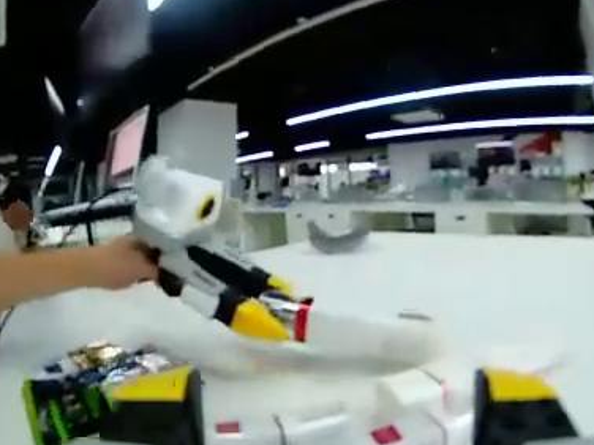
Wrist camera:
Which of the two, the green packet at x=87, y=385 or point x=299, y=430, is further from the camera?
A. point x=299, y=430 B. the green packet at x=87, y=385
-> B.
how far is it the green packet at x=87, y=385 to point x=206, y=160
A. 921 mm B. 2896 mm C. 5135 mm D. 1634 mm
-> C.
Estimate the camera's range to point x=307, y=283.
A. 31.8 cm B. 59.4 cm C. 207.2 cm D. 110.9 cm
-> B.
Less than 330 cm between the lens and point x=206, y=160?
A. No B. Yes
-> A.
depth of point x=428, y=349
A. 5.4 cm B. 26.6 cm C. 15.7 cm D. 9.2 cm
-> B.
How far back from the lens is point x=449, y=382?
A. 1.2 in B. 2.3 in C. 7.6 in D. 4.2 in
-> C.
